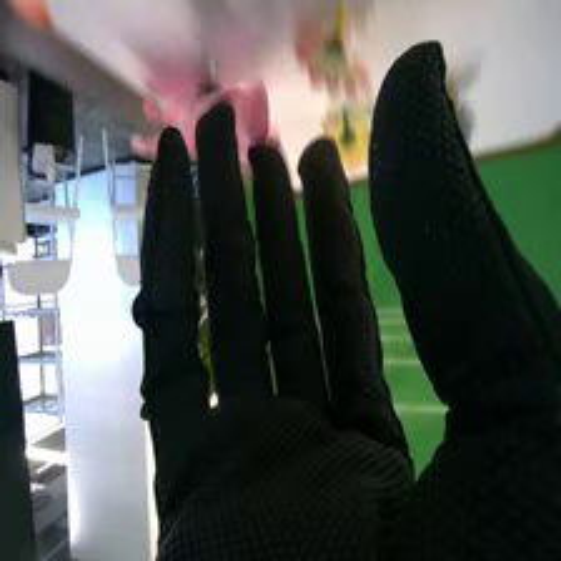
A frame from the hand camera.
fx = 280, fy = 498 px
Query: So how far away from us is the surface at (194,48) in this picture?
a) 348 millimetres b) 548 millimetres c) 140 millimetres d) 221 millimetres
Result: c
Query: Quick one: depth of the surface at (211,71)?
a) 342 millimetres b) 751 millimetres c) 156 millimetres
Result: c
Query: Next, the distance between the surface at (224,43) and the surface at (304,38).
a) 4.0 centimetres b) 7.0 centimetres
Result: a
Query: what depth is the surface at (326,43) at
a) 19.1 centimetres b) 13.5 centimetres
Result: b
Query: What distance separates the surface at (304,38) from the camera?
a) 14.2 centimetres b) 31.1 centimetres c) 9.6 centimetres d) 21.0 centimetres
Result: a
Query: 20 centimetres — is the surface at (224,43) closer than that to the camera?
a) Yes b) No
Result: a
